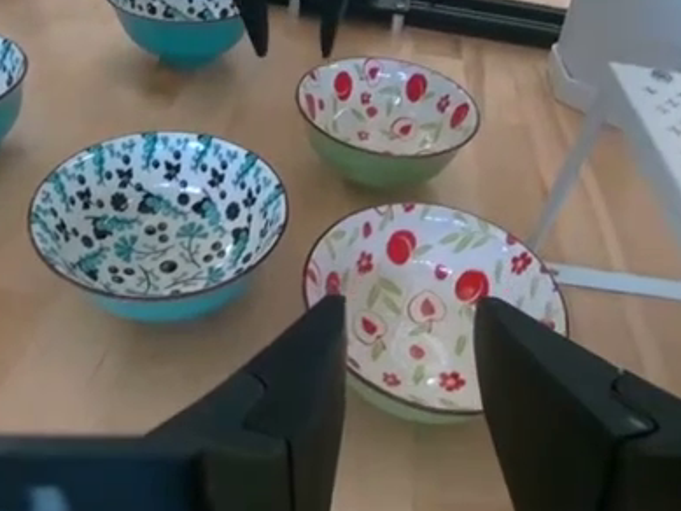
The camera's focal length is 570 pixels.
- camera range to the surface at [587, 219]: 438 mm.
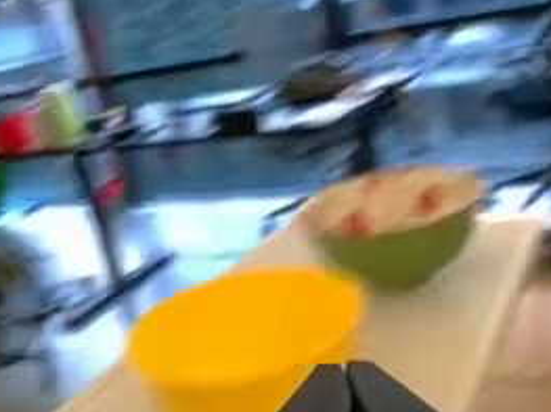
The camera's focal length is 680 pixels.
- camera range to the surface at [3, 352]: 2567 mm.
